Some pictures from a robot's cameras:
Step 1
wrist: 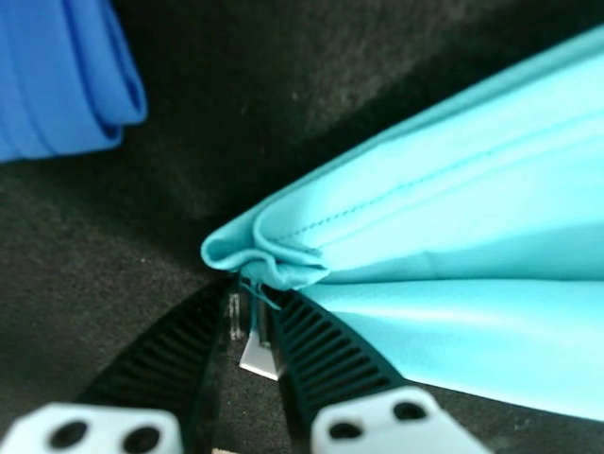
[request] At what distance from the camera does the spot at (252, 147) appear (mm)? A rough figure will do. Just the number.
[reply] 115
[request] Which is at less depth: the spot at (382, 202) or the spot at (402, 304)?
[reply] spot at (382, 202)
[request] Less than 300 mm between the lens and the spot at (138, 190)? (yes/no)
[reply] yes
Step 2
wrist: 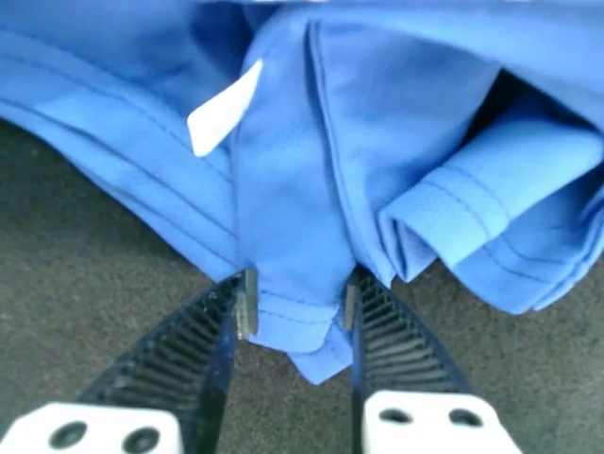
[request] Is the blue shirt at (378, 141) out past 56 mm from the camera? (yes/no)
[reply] yes
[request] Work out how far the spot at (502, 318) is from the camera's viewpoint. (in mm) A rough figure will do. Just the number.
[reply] 153
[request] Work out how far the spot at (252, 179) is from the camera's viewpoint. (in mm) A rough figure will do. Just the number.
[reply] 132
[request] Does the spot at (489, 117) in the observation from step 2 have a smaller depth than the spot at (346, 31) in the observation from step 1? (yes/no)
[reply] no
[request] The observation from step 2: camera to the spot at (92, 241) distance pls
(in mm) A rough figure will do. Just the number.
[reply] 154
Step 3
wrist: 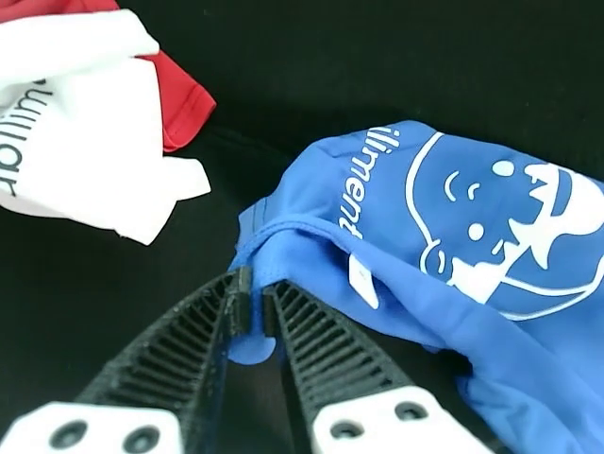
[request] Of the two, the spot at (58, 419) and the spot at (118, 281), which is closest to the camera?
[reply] spot at (58, 419)
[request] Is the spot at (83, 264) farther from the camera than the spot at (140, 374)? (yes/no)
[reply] yes
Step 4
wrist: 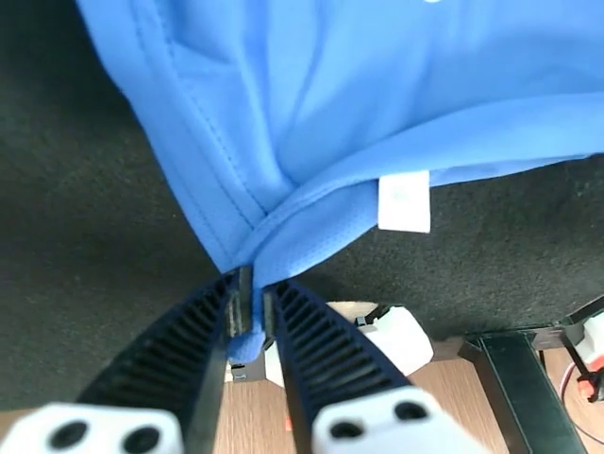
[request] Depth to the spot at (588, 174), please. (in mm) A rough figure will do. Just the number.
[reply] 214
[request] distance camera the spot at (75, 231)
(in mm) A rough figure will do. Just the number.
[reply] 173
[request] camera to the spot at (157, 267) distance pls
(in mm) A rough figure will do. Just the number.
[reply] 191
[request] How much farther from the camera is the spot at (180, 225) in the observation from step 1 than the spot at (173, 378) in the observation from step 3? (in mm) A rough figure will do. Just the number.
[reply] 41
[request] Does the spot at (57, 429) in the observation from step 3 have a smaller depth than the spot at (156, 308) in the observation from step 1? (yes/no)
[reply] yes
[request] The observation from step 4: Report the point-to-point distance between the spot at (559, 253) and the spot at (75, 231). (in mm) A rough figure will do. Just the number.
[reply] 251
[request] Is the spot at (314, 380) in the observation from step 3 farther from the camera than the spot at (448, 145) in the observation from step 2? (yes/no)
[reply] no
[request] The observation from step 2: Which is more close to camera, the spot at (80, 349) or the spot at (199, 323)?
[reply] spot at (199, 323)
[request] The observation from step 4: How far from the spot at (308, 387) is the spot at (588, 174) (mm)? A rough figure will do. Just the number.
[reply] 199
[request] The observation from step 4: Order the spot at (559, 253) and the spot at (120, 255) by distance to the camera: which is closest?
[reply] spot at (120, 255)
